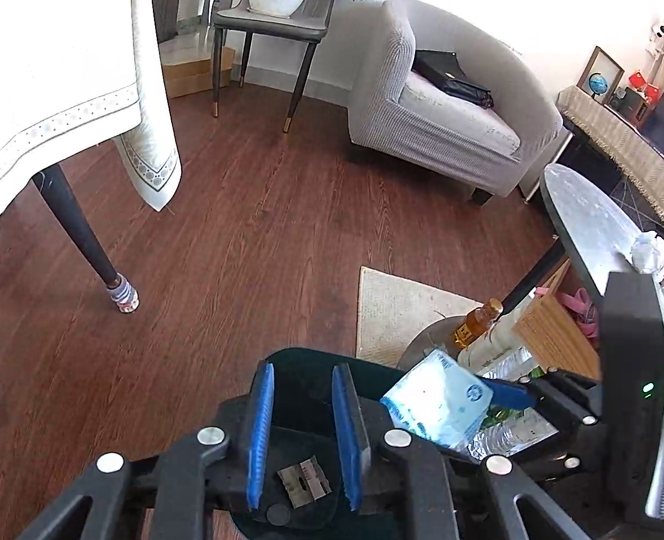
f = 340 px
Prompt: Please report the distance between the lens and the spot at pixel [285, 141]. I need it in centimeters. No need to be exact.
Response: about 120 cm

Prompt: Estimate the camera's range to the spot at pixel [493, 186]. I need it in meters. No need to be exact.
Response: about 1.18 m

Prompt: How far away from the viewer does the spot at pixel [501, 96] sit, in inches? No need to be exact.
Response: about 45 in

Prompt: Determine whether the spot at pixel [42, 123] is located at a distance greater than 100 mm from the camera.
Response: yep

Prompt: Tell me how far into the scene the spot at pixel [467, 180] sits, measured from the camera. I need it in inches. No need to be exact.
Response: about 46 in

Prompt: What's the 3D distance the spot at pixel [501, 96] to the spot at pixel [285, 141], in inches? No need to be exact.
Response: about 36 in

